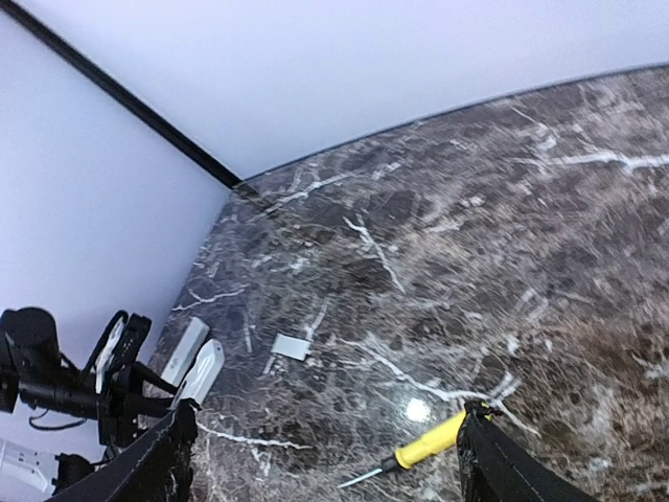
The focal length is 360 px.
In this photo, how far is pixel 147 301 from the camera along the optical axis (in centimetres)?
75.4

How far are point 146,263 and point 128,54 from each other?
473 millimetres

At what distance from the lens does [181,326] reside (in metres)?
0.67

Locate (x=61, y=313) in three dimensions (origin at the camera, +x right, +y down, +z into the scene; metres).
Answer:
(-0.558, 0.130, 0.611)

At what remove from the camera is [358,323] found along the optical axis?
38.0cm

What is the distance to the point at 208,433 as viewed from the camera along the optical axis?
17.45 inches

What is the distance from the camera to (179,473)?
0.265 feet

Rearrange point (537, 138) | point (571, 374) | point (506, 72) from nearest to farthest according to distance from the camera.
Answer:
1. point (571, 374)
2. point (537, 138)
3. point (506, 72)

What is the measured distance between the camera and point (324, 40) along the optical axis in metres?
0.47

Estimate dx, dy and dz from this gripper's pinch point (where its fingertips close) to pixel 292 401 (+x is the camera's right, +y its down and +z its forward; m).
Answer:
(-0.037, 0.116, 0.286)

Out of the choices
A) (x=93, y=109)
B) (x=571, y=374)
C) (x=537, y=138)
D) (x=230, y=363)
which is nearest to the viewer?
(x=571, y=374)

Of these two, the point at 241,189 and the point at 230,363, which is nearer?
the point at 230,363

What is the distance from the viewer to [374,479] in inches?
10.47

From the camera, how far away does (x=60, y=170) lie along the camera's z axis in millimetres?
625

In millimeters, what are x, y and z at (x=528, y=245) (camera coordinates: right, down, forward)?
(185, -6, 289)

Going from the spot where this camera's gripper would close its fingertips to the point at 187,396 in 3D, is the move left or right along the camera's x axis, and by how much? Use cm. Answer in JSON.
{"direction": "left", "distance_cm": 14.6}

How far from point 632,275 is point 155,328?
852mm

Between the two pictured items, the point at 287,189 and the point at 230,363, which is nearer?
the point at 230,363

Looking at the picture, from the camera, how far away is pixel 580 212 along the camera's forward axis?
26.5cm

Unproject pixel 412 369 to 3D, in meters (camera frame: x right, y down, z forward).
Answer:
(0.080, 0.107, 0.306)

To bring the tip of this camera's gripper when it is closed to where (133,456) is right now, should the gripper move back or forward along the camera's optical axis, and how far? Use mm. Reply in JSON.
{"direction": "back", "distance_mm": 29}

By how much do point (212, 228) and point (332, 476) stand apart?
0.66 m

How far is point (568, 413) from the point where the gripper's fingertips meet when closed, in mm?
211

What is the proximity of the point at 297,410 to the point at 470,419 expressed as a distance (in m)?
0.31

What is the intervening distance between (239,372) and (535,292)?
0.38 meters

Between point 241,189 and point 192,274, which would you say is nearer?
point 192,274

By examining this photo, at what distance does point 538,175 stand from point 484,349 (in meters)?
0.19
